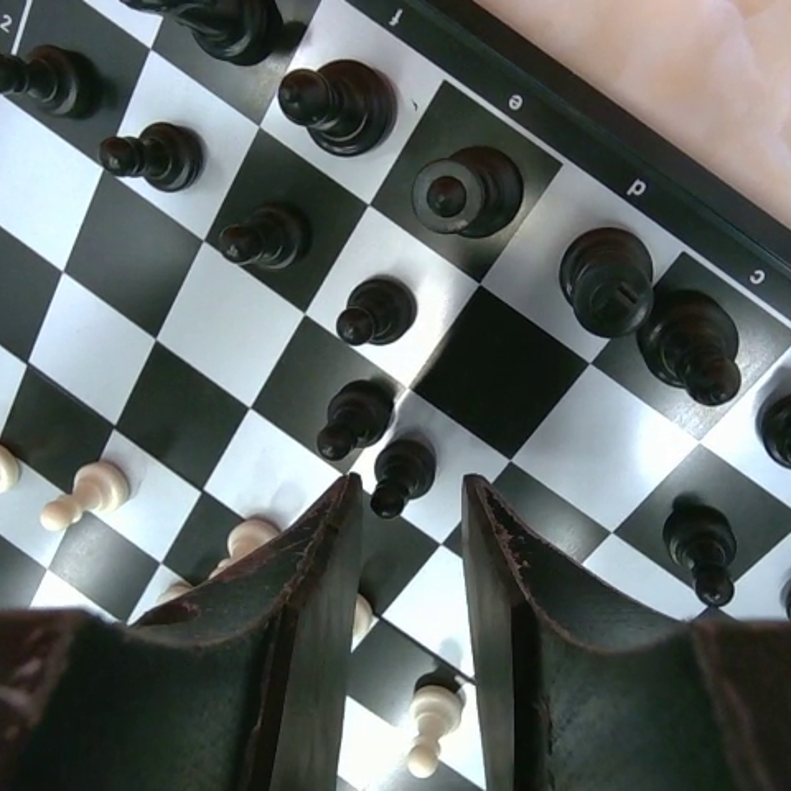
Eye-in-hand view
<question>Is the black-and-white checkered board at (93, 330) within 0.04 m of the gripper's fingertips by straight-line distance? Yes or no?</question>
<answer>No</answer>
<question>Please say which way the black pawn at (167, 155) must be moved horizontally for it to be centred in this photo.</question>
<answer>Right</answer>
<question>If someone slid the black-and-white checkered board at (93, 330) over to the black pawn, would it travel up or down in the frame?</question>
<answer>Up</answer>
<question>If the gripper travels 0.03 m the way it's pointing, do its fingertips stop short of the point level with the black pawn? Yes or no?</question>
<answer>Yes</answer>
